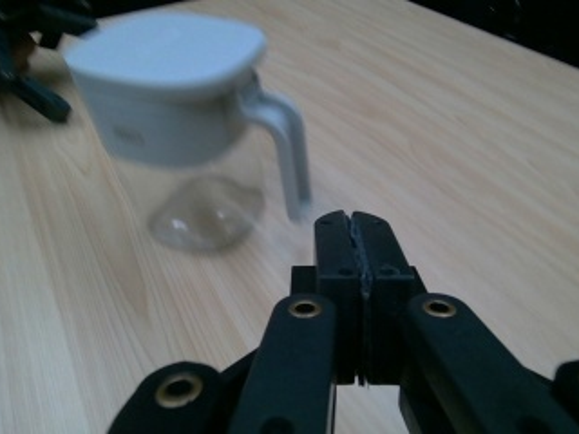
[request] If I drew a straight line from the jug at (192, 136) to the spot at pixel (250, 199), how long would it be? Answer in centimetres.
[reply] Roughly 9.9 centimetres.
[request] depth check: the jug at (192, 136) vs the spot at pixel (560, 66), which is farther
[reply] It's the spot at pixel (560, 66).
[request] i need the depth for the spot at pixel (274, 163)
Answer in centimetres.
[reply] It's 31.0 centimetres away.
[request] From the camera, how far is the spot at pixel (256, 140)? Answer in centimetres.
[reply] Looks like 33.3 centimetres.
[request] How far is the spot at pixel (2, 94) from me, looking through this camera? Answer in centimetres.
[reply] Close to 39.6 centimetres.
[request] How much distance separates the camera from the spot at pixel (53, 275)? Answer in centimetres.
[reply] 24.5 centimetres, roughly.
